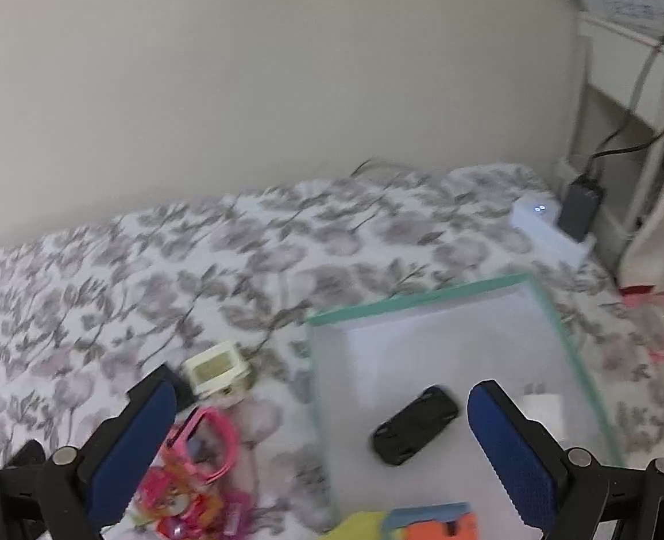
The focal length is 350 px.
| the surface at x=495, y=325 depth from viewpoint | 31.7 cm |
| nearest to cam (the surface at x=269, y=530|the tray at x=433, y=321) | The surface at x=269, y=530 |
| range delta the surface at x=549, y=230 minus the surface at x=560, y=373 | 9.9 cm |
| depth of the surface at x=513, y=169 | 50.3 cm |
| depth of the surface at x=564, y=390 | 25.8 cm |
